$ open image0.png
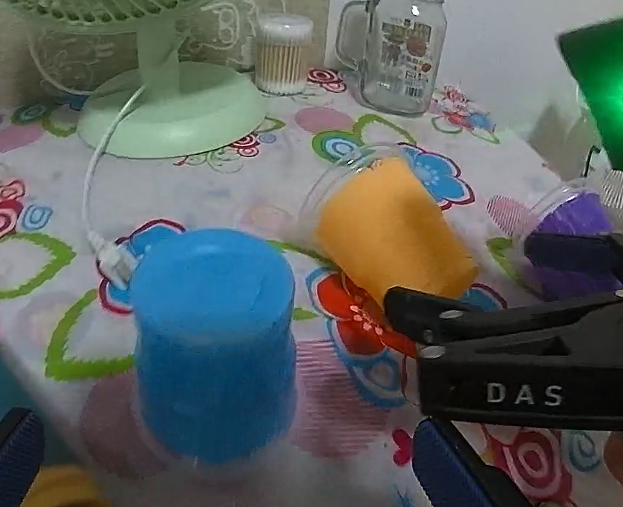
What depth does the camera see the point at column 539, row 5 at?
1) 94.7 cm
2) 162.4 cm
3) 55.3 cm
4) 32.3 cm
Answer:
3
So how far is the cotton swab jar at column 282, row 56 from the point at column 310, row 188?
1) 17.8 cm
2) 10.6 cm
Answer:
1
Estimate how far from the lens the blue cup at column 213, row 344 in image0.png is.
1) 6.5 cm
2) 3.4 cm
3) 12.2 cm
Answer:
3
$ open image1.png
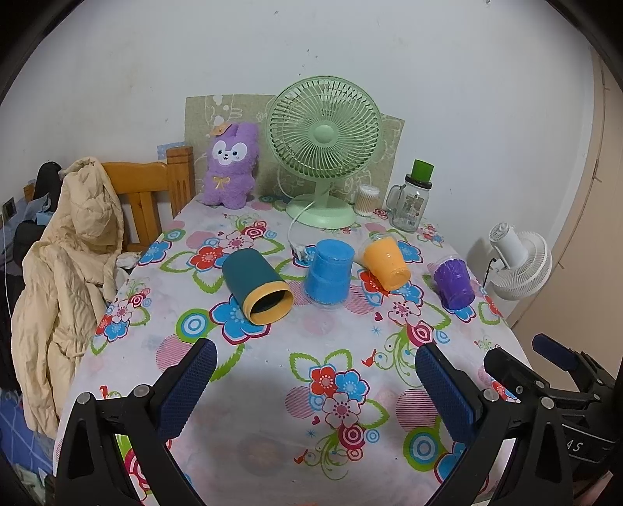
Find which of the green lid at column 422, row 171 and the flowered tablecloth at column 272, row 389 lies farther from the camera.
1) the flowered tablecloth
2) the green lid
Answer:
2
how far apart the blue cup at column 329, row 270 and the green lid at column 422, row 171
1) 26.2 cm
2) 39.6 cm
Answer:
2
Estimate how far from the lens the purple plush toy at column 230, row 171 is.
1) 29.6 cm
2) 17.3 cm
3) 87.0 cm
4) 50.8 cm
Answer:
4
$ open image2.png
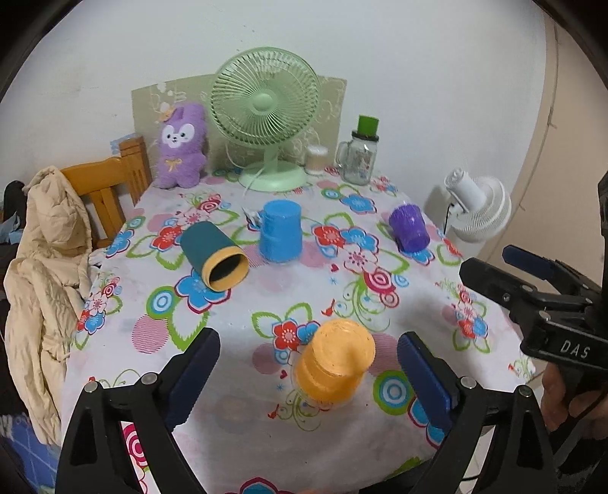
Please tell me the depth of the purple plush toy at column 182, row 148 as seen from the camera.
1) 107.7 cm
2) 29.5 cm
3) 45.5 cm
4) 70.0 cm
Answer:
3
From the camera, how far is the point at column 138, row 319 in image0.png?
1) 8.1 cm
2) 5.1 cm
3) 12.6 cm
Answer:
3
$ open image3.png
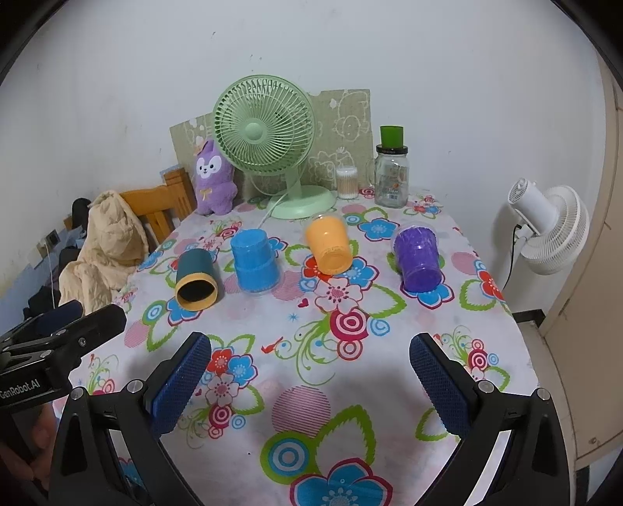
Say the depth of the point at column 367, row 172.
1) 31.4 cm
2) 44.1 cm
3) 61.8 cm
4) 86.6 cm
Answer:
3
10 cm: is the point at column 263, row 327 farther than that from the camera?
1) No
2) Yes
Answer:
2
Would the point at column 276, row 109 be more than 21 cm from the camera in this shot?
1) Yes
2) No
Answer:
1
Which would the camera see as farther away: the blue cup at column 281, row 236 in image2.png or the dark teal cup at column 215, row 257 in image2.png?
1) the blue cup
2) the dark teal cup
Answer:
1
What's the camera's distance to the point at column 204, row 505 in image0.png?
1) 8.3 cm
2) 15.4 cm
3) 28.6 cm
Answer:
2
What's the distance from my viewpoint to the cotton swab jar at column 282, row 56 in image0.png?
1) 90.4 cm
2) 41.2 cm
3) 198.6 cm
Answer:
2
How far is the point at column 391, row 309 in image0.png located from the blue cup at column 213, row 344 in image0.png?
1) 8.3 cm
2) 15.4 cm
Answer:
1
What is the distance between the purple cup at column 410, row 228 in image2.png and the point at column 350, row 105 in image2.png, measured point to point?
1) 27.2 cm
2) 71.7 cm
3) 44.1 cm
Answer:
3
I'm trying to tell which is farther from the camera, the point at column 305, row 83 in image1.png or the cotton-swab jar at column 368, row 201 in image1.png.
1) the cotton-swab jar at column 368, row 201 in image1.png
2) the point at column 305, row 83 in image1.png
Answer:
1
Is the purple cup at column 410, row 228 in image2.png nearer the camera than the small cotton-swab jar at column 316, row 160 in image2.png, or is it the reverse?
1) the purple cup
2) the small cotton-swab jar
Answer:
1
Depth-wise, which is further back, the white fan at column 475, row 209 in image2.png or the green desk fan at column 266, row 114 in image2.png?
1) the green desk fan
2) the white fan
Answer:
2
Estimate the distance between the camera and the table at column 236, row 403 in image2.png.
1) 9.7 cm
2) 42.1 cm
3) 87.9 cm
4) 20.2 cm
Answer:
4
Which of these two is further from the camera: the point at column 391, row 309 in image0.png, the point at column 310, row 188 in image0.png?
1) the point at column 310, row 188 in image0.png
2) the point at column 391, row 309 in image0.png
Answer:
1
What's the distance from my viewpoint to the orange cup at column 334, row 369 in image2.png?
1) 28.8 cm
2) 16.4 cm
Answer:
2
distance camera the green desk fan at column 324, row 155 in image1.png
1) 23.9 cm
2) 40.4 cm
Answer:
2
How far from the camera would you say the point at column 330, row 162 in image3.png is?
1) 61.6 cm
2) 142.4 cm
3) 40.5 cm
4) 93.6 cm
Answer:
1
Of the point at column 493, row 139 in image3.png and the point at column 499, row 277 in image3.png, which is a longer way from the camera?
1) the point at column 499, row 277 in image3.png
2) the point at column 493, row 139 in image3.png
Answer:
1
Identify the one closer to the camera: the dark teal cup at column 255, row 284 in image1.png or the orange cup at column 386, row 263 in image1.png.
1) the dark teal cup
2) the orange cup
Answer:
1
